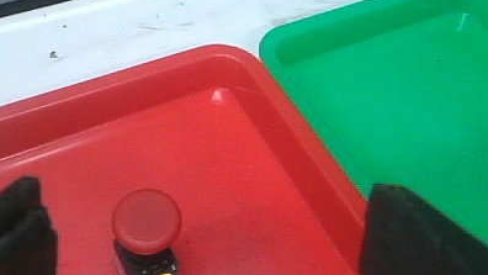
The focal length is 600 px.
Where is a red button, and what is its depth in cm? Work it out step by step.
Location: (146, 220)
Edges: (112, 221), (180, 221)
Span in the image = 180 - 112 = 68 px
Real span ≈ 3.6 cm
Distance = focal length · real span / span in the image = 600 · 3.6 / 68 = 31.8 cm
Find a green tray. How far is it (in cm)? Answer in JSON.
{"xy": [439, 93], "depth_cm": 51.6}
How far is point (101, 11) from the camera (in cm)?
55.1
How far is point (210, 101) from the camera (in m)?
0.486
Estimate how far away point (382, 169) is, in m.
0.457
